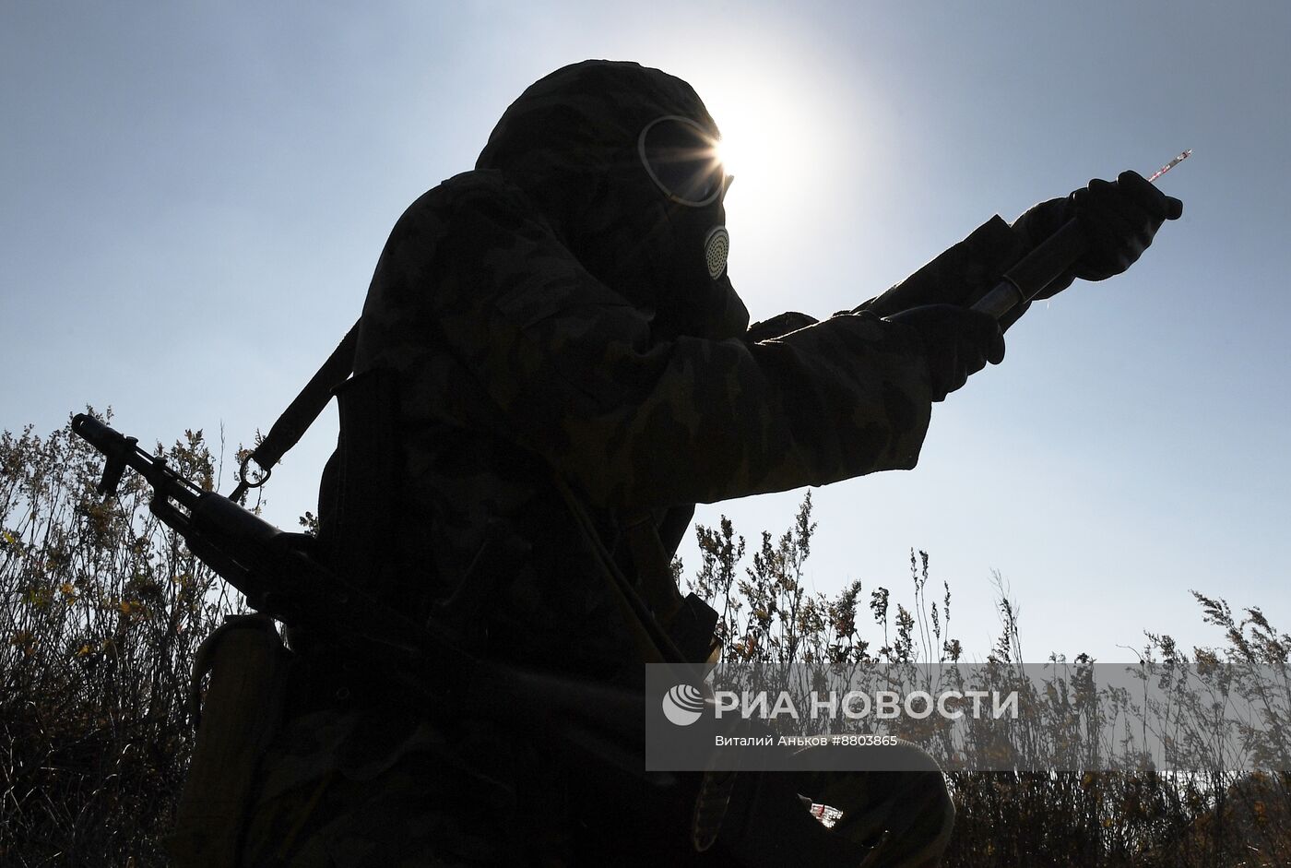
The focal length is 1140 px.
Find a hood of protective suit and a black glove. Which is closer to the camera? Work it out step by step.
Hood of protective suit: pixel (619, 190), depth ~ 122.7 cm
Black glove: pixel (1104, 223), depth ~ 140.7 cm
Comparison: 122.7 < 140.7
Closer to the camera: hood of protective suit
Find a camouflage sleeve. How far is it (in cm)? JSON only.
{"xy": [626, 383], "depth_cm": 102.1}
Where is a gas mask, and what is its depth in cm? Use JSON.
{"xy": [688, 178], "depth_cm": 128.4}
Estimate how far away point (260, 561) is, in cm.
110.6
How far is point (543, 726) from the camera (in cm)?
99.7
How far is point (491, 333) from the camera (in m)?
1.039
